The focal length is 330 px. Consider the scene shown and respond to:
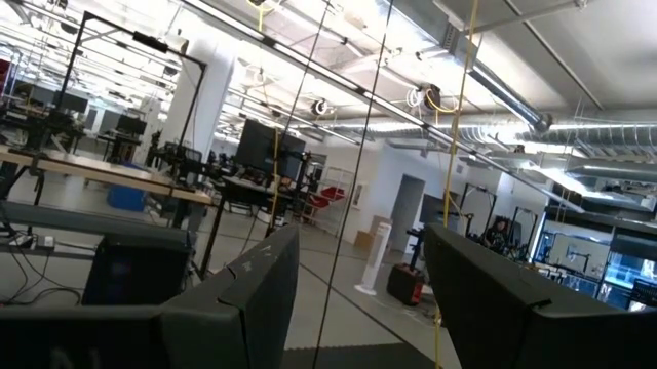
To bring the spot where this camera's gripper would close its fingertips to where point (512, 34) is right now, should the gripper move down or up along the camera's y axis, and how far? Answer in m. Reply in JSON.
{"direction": "up", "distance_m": 1.475}

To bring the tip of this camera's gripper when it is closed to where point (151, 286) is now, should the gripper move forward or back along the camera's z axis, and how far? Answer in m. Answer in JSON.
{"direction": "forward", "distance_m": 1.825}

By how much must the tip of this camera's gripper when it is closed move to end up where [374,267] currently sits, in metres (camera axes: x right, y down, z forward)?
(0.530, 0.978, 4.076)

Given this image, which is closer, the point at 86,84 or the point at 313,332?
the point at 313,332

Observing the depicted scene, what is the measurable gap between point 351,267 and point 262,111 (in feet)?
8.608

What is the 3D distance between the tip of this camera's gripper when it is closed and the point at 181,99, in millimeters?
3359

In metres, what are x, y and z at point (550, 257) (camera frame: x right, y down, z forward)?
(3.367, 1.074, 5.053)

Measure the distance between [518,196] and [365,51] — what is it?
10.910 feet

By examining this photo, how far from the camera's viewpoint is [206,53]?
3387mm

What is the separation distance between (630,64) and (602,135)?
1084 millimetres

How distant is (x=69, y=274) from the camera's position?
2305mm

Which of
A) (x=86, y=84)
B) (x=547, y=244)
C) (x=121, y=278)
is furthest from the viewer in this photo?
(x=547, y=244)

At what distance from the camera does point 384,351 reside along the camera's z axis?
2.562 meters

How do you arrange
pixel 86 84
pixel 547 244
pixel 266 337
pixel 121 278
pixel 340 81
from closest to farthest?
pixel 266 337 → pixel 121 278 → pixel 86 84 → pixel 340 81 → pixel 547 244

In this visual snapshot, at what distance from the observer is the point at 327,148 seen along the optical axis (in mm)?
5558

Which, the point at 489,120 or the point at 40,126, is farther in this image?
the point at 489,120

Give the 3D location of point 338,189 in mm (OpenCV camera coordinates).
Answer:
(115, 20, 5419)

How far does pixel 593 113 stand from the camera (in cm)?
400.1

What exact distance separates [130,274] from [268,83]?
3587 mm

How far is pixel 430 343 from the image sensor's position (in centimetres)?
300.6

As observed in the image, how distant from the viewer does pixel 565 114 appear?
420.3 centimetres

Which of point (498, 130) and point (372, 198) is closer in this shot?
point (498, 130)

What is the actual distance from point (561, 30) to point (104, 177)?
3655 millimetres

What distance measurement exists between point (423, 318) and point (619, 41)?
10.482ft

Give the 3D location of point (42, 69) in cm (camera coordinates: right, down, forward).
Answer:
(-315.4, -129.9, 359.6)

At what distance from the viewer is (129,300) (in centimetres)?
189.8

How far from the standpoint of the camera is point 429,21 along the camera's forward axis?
2777 millimetres
